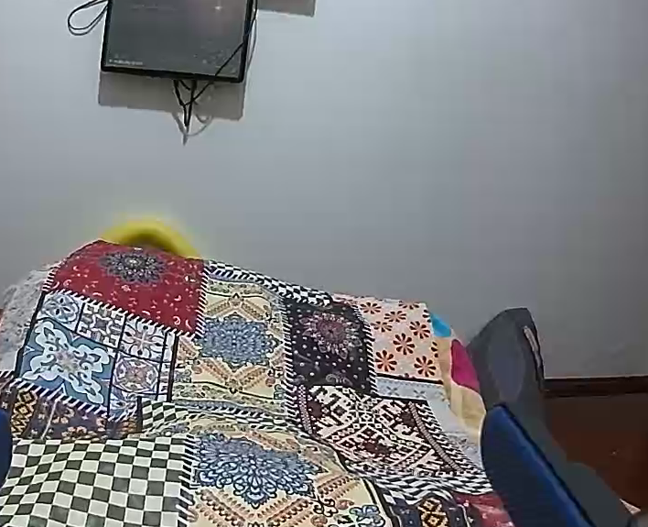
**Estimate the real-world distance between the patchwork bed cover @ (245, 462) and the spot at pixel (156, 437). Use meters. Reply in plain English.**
About 0.09m apart.

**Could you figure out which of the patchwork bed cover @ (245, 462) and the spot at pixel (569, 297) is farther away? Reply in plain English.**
I think the spot at pixel (569, 297).

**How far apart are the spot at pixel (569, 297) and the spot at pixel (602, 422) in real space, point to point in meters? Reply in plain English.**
Around 0.51m, point to point.

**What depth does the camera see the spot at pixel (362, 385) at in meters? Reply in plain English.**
Roughly 0.87m.

